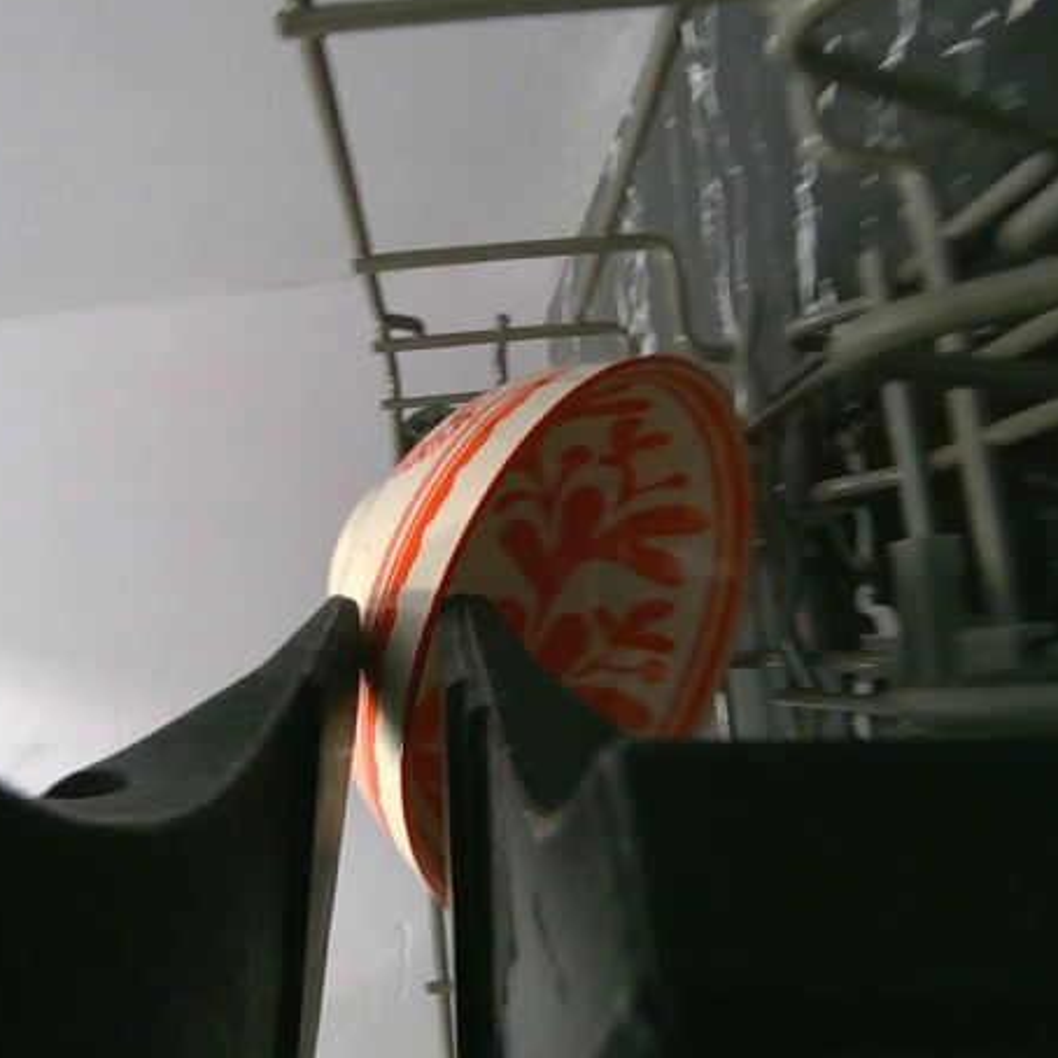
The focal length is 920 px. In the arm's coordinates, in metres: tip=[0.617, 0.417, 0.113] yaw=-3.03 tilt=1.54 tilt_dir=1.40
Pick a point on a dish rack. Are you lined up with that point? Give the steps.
Dish rack: at (986, 651)
Where the gripper would land if it went straight down: (401, 612)
Error right in the image: about -0.003 m
Error up in the image: about 0.020 m, after correcting for the viewing angle (in raw pixels, the point is below the landing spot)
Image right, in the arm's axes = (cos(yaw), sin(yaw)) = (cos(-3.03), sin(-3.03)) = (-0.994, -0.111)
Image up, in the arm's axes = (-sin(yaw), cos(yaw)) = (0.111, -0.994)
Move = error right * image right + error up * image up = -0.003 * (-0.994, -0.111) + 0.020 * (0.111, -0.994) = (0.005, -0.020) m
Goal = tip + move = (0.617, 0.417) + (0.005, -0.020) = (0.622, 0.397) m
Distance to move = sqrt(0.005^2 + (-0.020)^2) = 0.021 m
Lined up (within 0.02 m)? 0.021 >= 0.02, so no
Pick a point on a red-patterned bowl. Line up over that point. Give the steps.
Red-patterned bowl: at (581, 495)
Where the gripper would land if it went straight down: (401, 612)
Error right in the image: about 0.002 m
Error up in the image: about -0.034 m, after correcting for the viewing angle (in raw pixels, the point is above the landing spot)
Image right, in the arm's axes = (cos(yaw), sin(yaw)) = (cos(-3.03), sin(-3.03)) = (-0.994, -0.111)
Image up, in the arm's axes = (-sin(yaw), cos(yaw)) = (0.111, -0.994)
Move = error right * image right + error up * image up = 0.002 * (-0.994, -0.111) + (-0.034) * (0.111, -0.994) = (-0.006, 0.034) m
Goal = tip + move = (0.617, 0.417) + (-0.006, 0.034) = (0.611, 0.451) m
Distance to move = sqrt((-0.006)^2 + 0.034^2) = 0.035 m
Lined up to begin with (within 0.02 m)? 0.035 >= 0.02, so no
